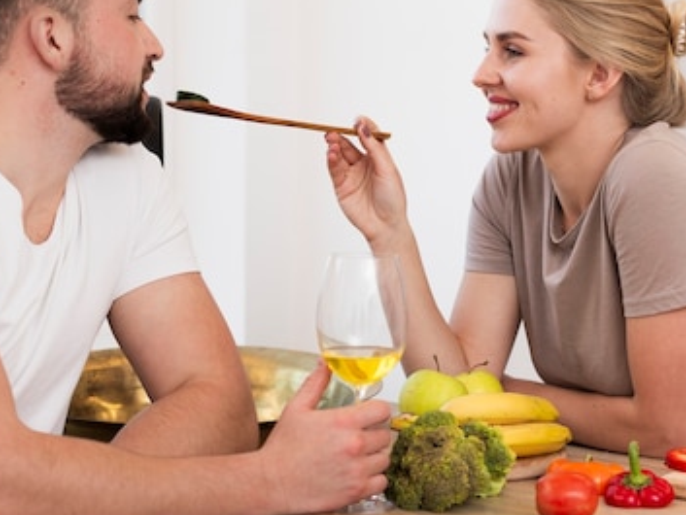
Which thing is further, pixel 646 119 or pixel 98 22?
pixel 646 119

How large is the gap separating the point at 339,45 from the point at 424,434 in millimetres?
1517

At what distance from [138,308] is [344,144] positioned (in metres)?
0.60

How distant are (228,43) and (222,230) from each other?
0.36 m

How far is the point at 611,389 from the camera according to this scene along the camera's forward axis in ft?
7.47

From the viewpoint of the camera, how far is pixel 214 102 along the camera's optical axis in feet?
10.1

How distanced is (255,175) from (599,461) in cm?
124

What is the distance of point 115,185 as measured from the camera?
2.00 m

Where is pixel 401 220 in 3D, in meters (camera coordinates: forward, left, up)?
(2.47, -0.09, 0.06)

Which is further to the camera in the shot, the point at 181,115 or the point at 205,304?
the point at 181,115

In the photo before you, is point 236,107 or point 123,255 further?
point 236,107

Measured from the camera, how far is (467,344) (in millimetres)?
2495

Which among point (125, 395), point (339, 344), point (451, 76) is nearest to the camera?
point (339, 344)

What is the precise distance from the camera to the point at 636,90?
2.29 meters

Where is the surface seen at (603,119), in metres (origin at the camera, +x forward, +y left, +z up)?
(2.29, -0.37, 0.20)

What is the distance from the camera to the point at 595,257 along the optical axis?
2.24m

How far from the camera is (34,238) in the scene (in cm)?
186

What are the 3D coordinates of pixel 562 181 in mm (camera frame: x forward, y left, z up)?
(2319, -320, 111)

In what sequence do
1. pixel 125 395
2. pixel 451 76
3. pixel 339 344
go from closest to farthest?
pixel 339 344
pixel 125 395
pixel 451 76

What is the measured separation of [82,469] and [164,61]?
62.8 inches

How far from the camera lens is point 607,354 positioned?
2251mm

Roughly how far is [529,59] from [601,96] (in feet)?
0.38

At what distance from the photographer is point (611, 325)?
2.24 meters
